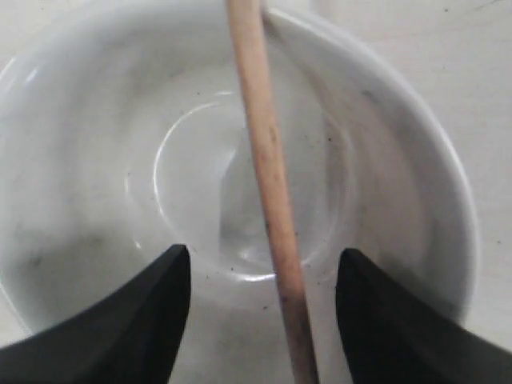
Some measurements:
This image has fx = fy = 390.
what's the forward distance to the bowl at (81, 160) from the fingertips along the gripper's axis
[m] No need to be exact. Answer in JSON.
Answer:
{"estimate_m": 0.03}
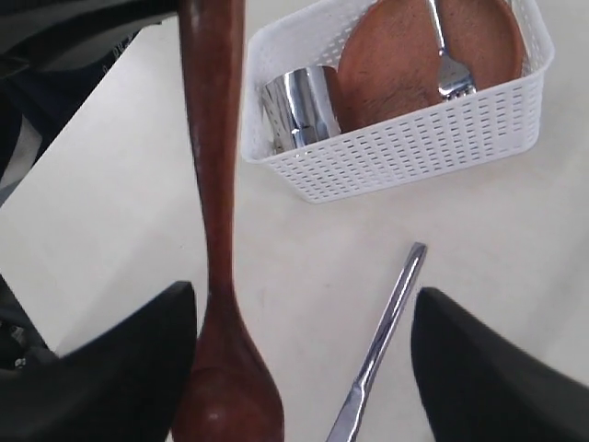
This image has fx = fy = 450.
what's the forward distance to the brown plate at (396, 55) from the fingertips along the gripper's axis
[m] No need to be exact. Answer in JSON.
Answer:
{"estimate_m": 0.30}
